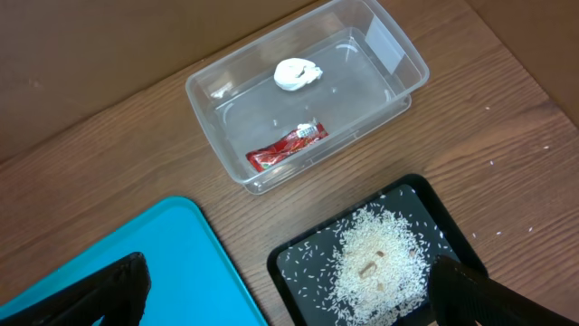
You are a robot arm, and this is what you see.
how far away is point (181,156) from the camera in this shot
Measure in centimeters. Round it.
The camera is 52 cm from point (181,156).
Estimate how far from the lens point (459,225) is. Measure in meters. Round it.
Its depth is about 0.46 m.
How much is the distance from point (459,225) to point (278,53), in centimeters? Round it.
Roughly 41 cm in a straight line.
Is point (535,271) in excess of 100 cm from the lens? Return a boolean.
False
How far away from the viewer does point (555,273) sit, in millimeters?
Estimated at 433 mm.
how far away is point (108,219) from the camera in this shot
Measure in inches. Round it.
Close to 20 in.
